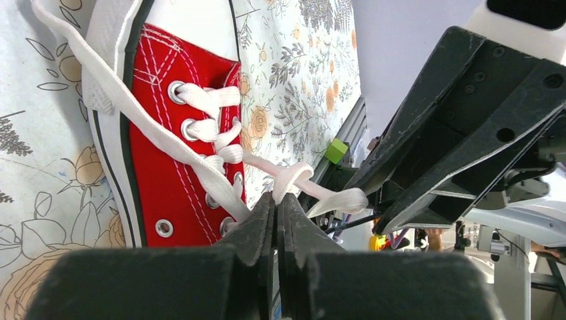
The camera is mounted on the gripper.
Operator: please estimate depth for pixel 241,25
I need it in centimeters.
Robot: 23.8 cm
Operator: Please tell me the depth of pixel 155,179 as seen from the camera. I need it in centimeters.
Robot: 11.9 cm
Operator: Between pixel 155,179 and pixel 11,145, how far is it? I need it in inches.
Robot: 2.1 in
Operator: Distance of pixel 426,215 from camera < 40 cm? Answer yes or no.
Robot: Yes
